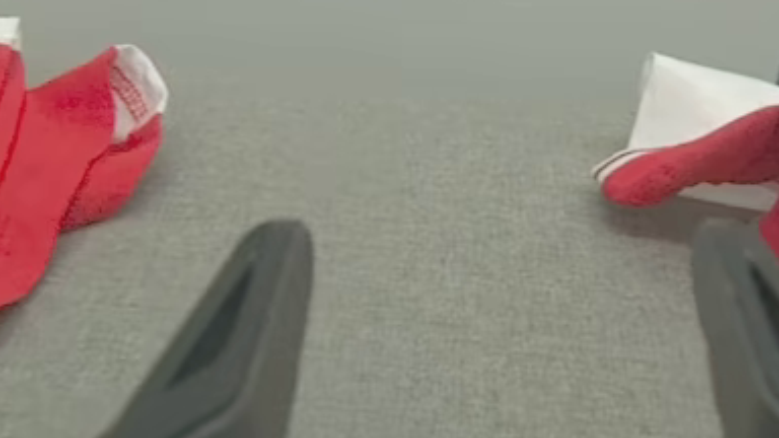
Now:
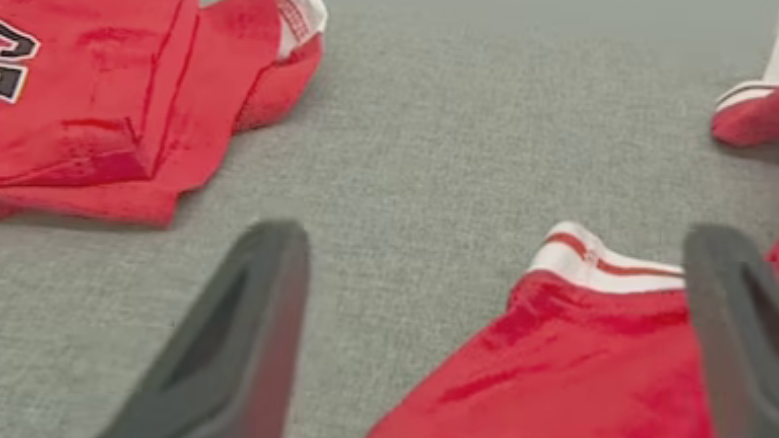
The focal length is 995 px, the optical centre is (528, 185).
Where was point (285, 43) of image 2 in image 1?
[121, 126]
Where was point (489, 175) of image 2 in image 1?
[347, 264]
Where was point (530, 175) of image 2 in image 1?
[391, 261]
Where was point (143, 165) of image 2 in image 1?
out of view
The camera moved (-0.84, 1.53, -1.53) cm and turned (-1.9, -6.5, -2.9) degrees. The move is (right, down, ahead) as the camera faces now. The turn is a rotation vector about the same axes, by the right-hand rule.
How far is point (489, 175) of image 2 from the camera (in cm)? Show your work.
In image 1: (347, 264)
Lens distortion: small
With the camera's turn undone = (347, 264) rotated by (1.9, 6.5, 2.9) degrees = (459, 224)
Parallax in y = 224 − 175 = 49 px
Pixels from centre = 224 − 185 = 39 px
Depth = (focal length × move down − pixels from centre × move ahead) ÷ parallax = (995 × 1.53 − 39 × (-1.53)) ÷ 49 = (1522.35 − (-59.67)) ÷ 49 = 1582.02 ÷ 49 = 32.3 cm
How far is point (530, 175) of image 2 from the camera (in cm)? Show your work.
In image 1: (391, 261)
Lens distortion: small
With the camera's turn undone = (391, 261) rotated by (1.9, 6.5, 2.9) degrees = (502, 223)
Parallax in y = 223 − 175 = 48 px
Pixels from centre = 223 − 185 = 38 px
Depth = (focal length × move down − pixels from centre × move ahead) ÷ parallax = (995 × 1.53 − 38 × (-1.53)) ÷ 48 = (1522.35 − (-58.14)) ÷ 48 = 1580.49 ÷ 48 = 32.9 cm
